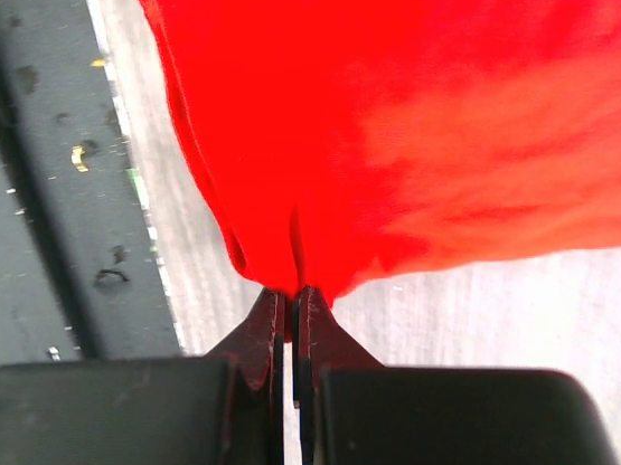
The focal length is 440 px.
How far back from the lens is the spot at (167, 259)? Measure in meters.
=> It's roughly 0.181 meters from the lens.
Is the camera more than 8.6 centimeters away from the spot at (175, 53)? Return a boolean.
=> true
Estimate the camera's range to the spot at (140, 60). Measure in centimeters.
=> 15.0 centimeters or so.
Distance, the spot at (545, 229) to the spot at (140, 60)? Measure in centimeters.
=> Around 19.7 centimeters, point to point.
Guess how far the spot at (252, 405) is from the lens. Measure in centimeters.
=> Maybe 4.5 centimeters.
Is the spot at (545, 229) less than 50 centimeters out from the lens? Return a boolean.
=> true
